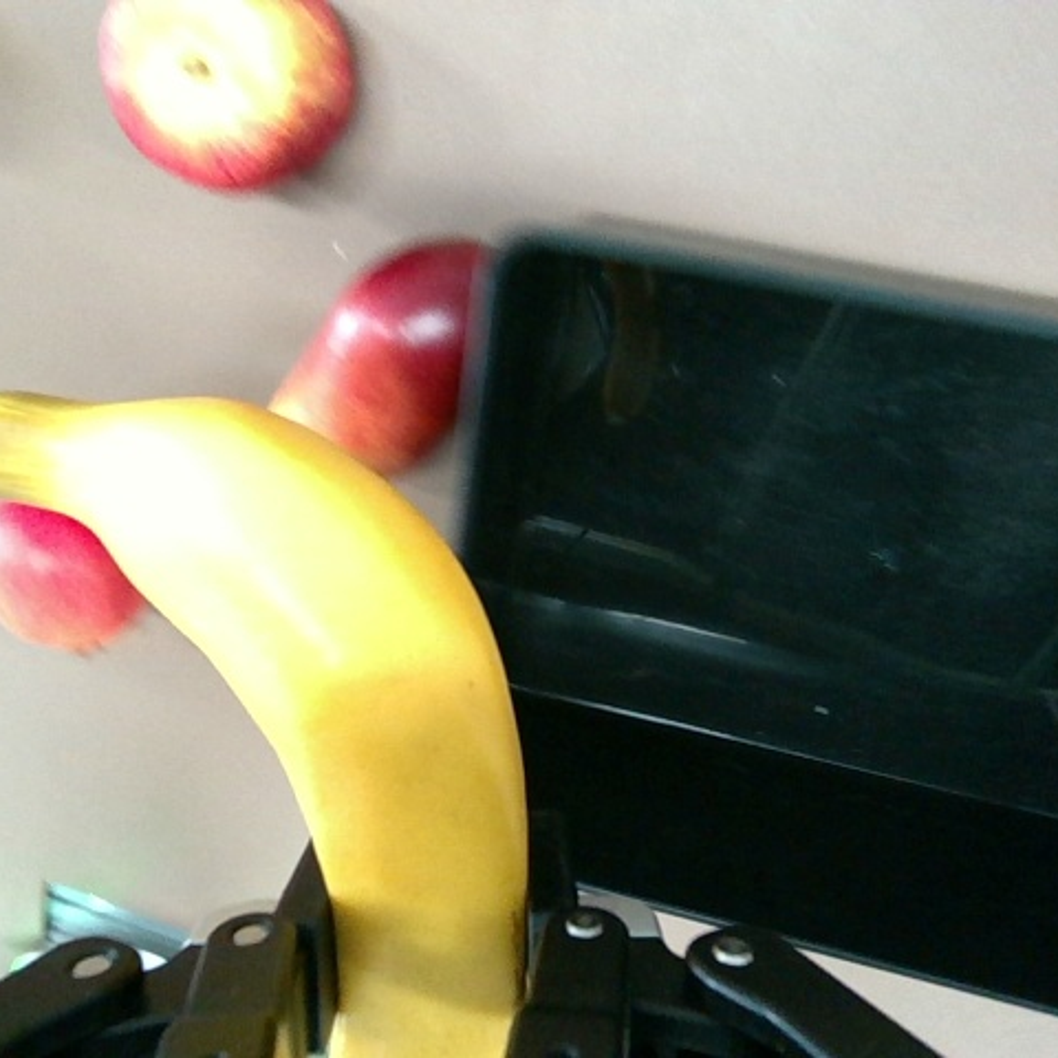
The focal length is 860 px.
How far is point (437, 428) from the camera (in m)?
0.313
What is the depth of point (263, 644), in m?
0.109
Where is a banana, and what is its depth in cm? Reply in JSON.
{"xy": [329, 605], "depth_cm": 10.8}
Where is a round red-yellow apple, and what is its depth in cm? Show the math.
Position in the image: (232, 93)
Edge pixels: (106, 94), (353, 94)
Apparent size = 353 - 106 = 247 px
Physical size ≈ 7.8 cm
Depth = focal length * physical size / apparent size = 860 * 7.8 / 247 = 27.2 cm
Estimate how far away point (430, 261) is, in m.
0.292
